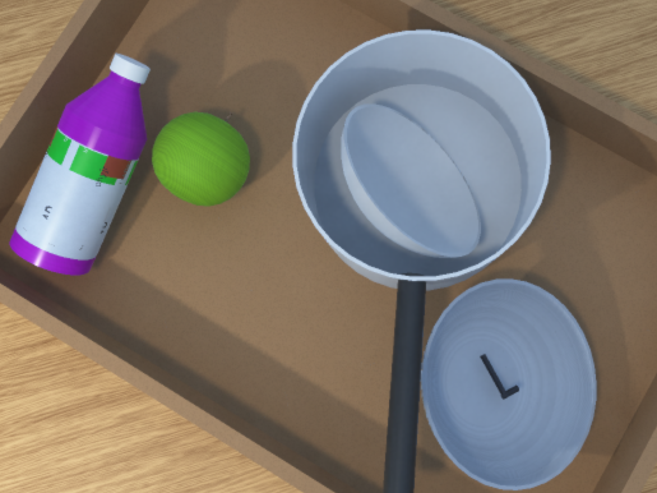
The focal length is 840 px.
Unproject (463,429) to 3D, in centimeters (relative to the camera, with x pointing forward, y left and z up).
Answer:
(69.0, -11.2, -15.2)

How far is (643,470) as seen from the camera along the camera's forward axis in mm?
636

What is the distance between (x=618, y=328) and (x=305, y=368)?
0.910ft

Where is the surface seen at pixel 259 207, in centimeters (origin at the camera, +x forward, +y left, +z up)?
(76.5, 6.2, 3.5)

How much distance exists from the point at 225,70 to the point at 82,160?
0.566 ft

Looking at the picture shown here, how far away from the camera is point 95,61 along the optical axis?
77.5 cm

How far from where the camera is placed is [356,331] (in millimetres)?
741

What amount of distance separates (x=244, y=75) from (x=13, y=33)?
0.746ft

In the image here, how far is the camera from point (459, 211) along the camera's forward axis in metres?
0.73

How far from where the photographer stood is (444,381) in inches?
27.25

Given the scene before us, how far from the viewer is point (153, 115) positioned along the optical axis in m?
0.79

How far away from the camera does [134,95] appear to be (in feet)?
2.29

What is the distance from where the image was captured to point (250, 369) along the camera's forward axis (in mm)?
744

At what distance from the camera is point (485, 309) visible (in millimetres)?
701

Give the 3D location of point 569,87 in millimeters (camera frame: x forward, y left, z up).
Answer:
(684, -201, 132)
